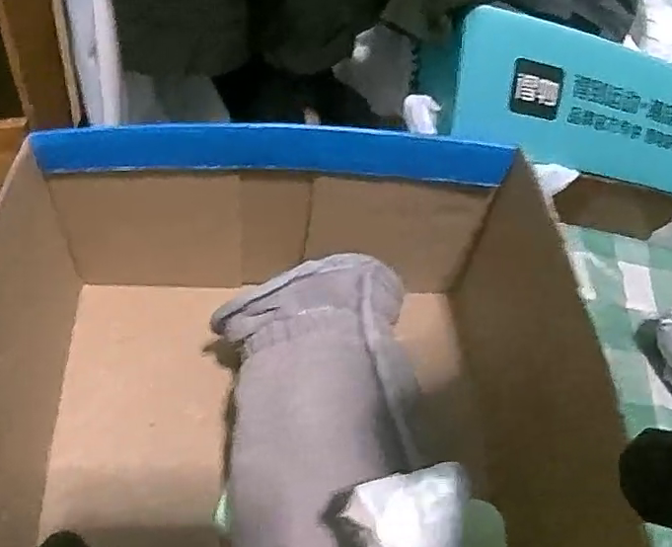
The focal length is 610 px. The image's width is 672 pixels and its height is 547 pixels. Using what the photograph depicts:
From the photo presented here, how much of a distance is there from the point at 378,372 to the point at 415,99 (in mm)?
354

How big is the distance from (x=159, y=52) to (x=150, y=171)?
282 mm

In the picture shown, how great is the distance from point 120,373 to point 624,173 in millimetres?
520

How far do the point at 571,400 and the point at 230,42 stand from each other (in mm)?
427

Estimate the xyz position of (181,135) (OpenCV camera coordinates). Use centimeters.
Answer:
(-6.4, -6.1, 25.3)

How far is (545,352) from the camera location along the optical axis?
0.24 meters

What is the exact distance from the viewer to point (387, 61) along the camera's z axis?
61.0 cm

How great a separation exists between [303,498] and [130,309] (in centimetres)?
15.7

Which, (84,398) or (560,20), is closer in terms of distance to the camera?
(84,398)

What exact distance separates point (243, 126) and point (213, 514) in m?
0.17

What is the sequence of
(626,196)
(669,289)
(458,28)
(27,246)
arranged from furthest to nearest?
(626,196) → (458,28) → (669,289) → (27,246)

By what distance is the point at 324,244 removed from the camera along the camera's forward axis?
31.1cm

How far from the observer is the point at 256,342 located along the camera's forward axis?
10.20 inches

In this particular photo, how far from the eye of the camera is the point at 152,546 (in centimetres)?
23.9

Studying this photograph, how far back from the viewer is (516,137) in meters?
0.53

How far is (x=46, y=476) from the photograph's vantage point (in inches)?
9.87

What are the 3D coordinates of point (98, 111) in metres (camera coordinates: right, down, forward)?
(-0.252, -0.192, 0.625)

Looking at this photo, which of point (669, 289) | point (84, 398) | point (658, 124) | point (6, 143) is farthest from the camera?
point (6, 143)

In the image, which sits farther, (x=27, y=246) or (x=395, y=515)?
(x=27, y=246)

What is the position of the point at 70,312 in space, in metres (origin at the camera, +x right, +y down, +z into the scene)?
(-0.141, 0.018, 0.301)

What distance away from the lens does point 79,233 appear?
0.29 meters

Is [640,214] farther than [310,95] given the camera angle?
No

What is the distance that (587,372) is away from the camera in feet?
0.68
